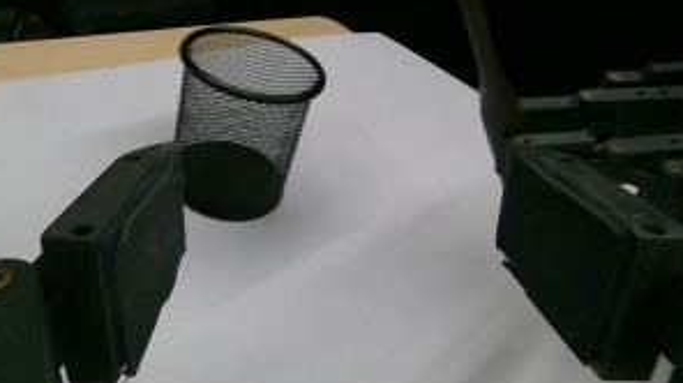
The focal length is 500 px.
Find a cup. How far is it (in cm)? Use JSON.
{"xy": [252, 74], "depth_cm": 35.3}
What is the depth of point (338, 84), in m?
0.538
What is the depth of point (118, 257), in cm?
7.4
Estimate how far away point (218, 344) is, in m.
0.261
